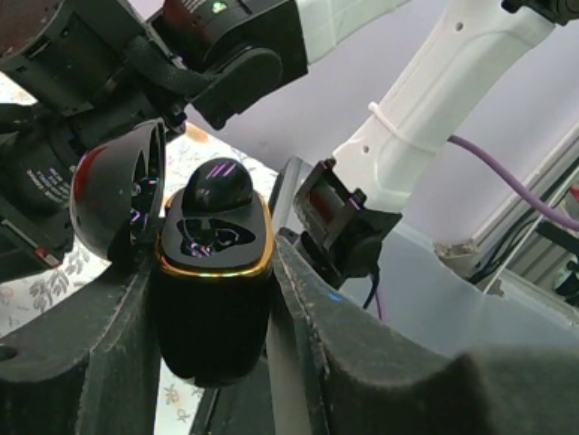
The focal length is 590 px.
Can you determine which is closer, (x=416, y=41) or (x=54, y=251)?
(x=54, y=251)

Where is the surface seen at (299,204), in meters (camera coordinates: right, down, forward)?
(0.009, -0.013, 0.558)

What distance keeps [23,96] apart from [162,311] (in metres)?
0.621

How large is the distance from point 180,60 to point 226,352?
233 mm

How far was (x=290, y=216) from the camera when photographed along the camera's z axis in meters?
0.729

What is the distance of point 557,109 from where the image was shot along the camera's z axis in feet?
2.532

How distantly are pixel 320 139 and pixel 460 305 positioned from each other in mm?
285

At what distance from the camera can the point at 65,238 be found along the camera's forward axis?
0.362m

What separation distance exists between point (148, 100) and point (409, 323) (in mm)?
464

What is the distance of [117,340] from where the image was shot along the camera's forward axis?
0.263 feet

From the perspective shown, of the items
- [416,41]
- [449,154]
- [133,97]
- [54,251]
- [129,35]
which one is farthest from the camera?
[449,154]

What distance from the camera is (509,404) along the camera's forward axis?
0.035 m

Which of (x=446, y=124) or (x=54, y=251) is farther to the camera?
(x=446, y=124)

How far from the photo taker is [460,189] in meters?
0.843

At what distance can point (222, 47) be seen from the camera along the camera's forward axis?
0.998 feet

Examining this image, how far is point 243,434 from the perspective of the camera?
44.8 cm

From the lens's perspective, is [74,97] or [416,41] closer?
[74,97]

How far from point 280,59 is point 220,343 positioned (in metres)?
0.236

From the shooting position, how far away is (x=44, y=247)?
35.6 cm

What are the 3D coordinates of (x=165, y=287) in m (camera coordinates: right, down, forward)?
(-0.022, 0.012, 0.104)

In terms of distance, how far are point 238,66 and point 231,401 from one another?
0.275 metres

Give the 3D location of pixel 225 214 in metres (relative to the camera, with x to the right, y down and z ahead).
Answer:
(-0.014, -0.001, 0.130)

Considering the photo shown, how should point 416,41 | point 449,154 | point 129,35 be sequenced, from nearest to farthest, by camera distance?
point 129,35 < point 416,41 < point 449,154
